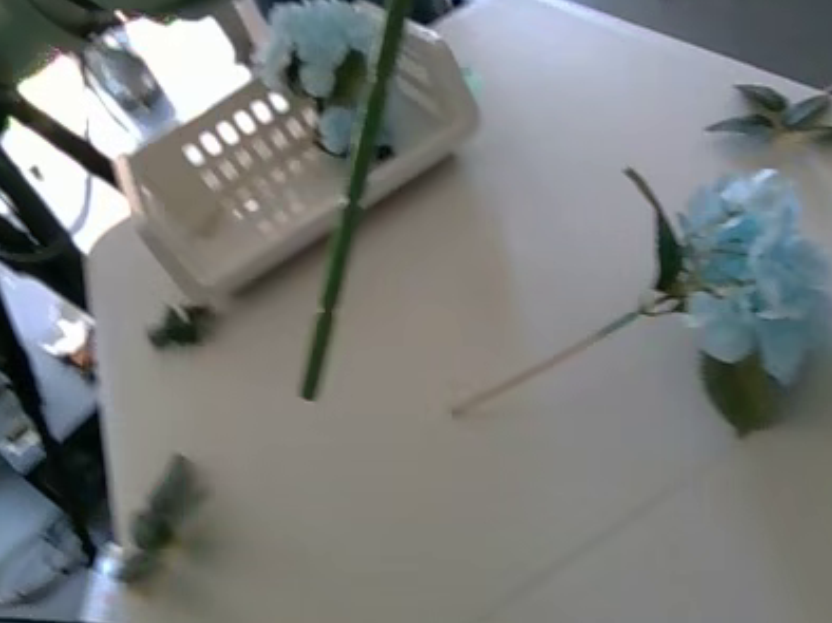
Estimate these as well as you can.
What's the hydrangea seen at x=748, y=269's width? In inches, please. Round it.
Approx. 3 in.
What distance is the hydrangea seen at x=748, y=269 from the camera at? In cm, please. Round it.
Approx. 51 cm.
